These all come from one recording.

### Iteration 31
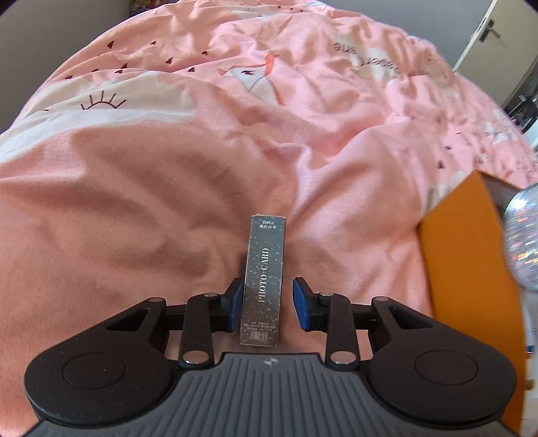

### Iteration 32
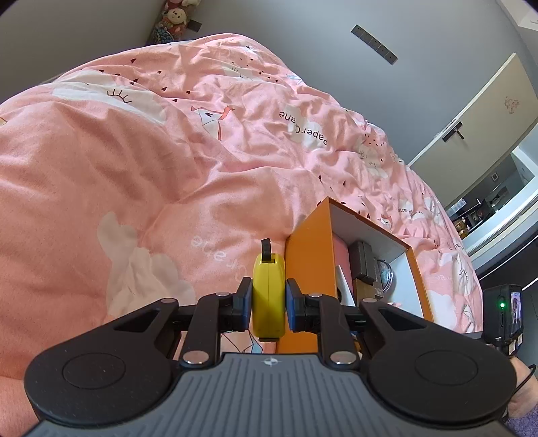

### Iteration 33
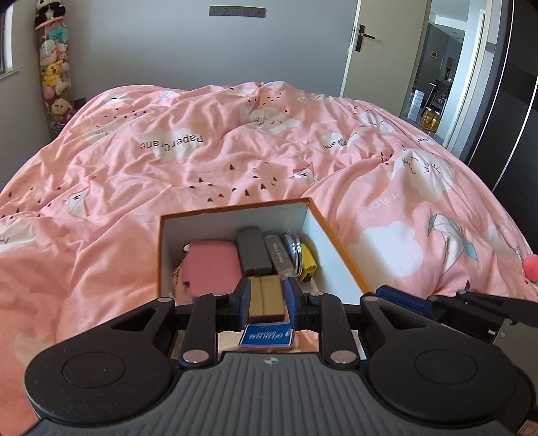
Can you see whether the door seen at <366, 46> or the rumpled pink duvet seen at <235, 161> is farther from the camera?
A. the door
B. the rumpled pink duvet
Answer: A.
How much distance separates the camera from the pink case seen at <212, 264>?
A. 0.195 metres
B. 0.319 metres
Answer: B.
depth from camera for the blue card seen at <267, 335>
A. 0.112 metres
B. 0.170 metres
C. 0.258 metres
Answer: C.
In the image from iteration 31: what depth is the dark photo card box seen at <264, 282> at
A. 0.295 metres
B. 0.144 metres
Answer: B.
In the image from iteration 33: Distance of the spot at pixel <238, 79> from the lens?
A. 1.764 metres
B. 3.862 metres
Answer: A.
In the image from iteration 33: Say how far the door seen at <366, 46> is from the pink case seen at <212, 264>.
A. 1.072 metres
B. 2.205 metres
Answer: B.
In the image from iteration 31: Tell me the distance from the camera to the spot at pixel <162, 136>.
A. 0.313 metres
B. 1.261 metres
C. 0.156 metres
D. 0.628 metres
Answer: C.
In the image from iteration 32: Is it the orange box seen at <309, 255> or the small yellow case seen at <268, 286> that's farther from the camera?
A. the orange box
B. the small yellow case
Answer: A.
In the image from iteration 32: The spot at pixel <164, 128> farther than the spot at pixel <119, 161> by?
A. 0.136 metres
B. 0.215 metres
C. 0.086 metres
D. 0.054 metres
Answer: C.
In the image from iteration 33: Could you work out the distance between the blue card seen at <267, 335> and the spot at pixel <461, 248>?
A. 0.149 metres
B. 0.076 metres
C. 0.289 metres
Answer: C.
